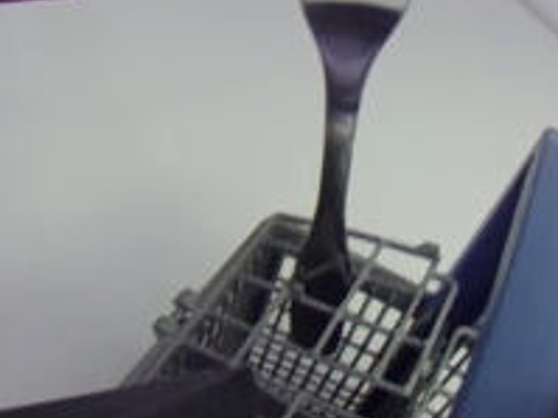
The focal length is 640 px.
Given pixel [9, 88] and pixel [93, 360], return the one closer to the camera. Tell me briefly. Closer: pixel [93, 360]
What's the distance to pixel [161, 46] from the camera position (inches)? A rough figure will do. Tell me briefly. Roughly 20 inches from the viewpoint.
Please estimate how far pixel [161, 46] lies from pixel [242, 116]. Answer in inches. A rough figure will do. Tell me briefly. Looks like 4 inches.
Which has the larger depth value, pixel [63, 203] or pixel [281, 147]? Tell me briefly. I think pixel [281, 147].
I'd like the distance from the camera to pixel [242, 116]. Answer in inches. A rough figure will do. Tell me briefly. Roughly 18 inches.
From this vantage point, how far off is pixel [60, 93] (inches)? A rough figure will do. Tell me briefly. 17 inches, roughly.
